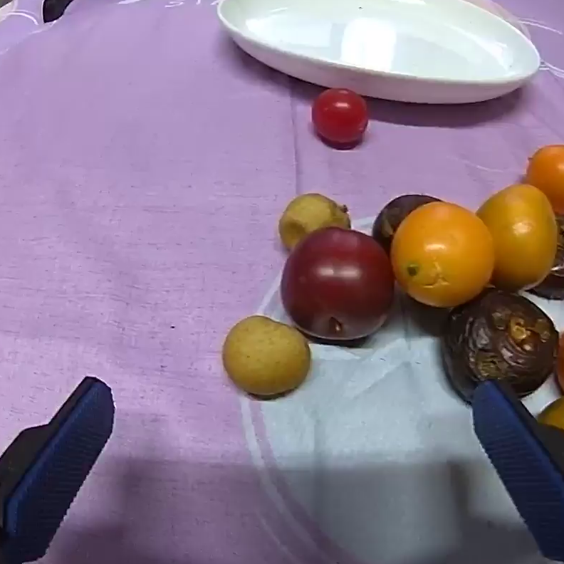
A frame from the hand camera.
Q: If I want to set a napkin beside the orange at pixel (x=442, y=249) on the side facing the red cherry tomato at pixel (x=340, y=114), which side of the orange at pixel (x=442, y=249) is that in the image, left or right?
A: Left.
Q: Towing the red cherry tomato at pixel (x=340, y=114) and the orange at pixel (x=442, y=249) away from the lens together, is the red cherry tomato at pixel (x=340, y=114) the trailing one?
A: No.
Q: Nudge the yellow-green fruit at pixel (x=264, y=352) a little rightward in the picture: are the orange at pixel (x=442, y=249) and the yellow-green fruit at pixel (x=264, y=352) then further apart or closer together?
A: Closer together.
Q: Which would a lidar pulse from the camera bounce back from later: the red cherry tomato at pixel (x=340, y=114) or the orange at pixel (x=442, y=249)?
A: The red cherry tomato.
